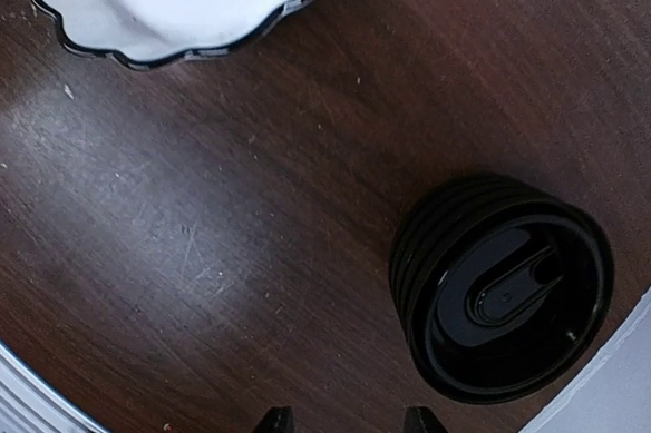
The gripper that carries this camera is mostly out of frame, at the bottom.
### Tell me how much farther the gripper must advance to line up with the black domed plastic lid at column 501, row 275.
I'd say 5.9 centimetres.

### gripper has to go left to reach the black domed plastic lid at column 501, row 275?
No

